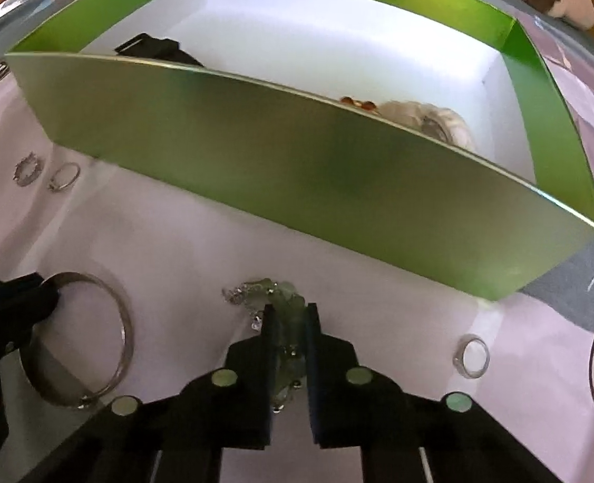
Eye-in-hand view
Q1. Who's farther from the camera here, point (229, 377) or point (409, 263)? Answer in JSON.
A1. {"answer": "point (409, 263)"}

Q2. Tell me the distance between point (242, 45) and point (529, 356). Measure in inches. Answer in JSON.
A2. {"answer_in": 10.5}

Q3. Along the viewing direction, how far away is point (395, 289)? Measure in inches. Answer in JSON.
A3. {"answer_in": 5.2}

